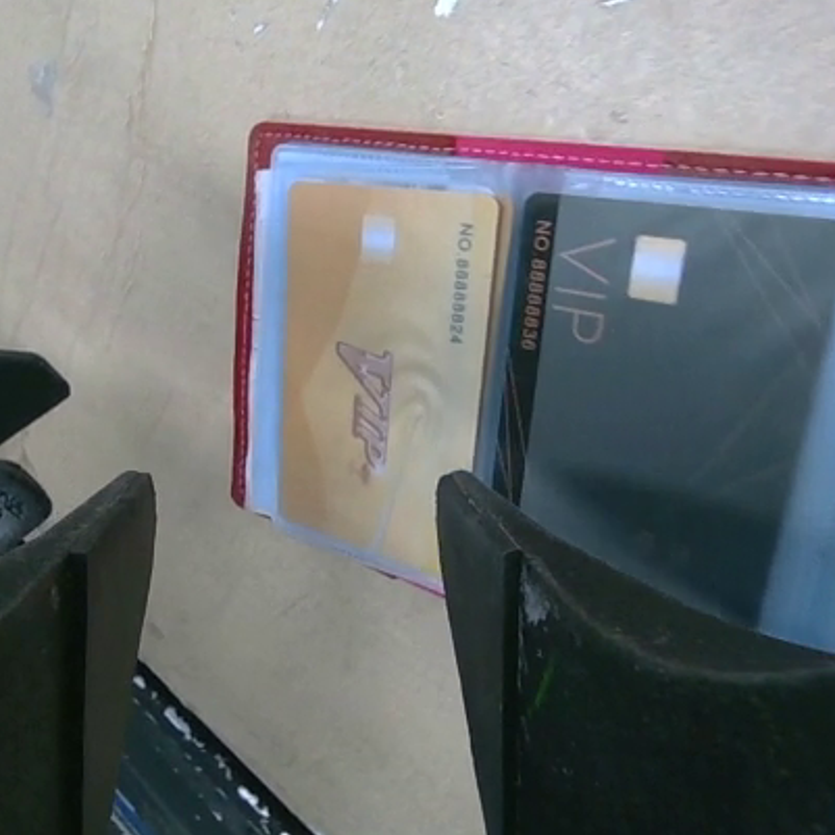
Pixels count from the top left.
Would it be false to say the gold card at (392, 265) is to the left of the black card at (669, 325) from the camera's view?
No
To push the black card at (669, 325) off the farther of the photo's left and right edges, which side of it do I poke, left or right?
Right
